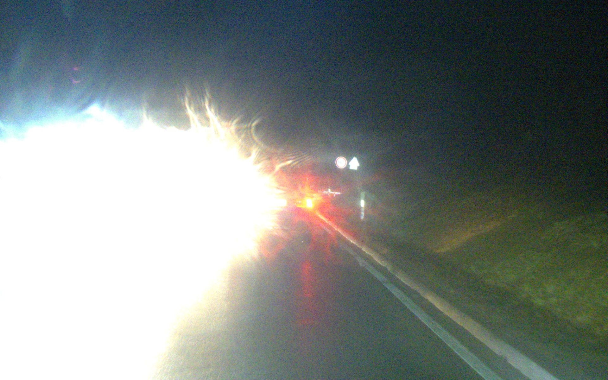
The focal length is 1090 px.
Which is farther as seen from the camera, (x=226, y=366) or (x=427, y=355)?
(x=427, y=355)

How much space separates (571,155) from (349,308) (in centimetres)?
1332

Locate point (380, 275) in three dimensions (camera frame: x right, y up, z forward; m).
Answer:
(1.25, -1.41, 17.31)

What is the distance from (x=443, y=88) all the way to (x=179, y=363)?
31776 mm

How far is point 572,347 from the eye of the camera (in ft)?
29.9

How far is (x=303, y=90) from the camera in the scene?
56.5 metres

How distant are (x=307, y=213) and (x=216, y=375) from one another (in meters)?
14.6

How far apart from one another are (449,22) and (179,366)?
82.2ft

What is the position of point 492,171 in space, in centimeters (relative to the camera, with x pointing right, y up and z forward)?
(581, 45, 3300)

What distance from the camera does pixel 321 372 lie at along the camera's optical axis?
27.9 feet

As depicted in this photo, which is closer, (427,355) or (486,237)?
(427,355)

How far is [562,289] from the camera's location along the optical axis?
12.3 metres

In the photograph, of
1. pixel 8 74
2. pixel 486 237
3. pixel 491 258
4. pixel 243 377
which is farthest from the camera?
pixel 8 74

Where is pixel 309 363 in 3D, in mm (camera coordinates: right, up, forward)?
(62, -1467, 9061)

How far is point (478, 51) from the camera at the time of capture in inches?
1414

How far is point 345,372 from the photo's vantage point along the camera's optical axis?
8.44 metres

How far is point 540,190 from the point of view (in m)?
23.0

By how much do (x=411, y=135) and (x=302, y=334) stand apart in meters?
46.5

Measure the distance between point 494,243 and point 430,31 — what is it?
19071mm

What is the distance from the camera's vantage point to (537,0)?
25.6 meters

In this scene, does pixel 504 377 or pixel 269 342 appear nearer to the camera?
pixel 504 377

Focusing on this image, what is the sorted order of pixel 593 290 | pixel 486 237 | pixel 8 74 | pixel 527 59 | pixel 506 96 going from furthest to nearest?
pixel 8 74, pixel 506 96, pixel 527 59, pixel 486 237, pixel 593 290

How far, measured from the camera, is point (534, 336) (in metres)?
9.57
